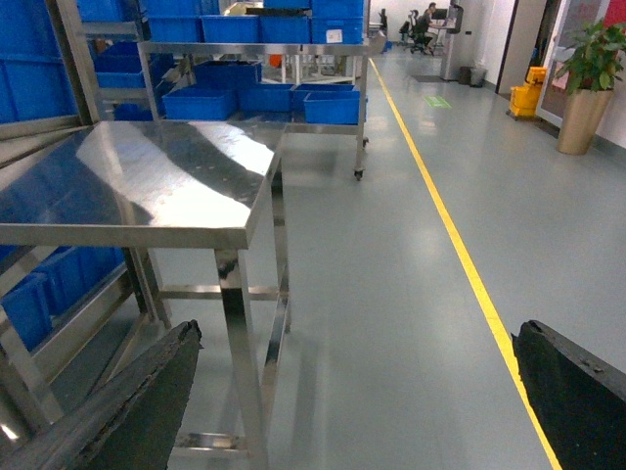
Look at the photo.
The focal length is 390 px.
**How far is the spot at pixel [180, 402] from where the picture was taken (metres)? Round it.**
Estimated at 0.09 metres.

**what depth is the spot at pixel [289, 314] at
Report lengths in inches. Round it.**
Approximately 59 inches.

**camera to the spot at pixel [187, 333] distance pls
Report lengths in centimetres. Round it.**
Roughly 9 centimetres.

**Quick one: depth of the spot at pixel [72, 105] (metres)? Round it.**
About 1.13 metres.

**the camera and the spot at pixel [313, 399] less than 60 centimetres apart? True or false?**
False.

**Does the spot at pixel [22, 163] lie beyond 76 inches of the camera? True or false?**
False.

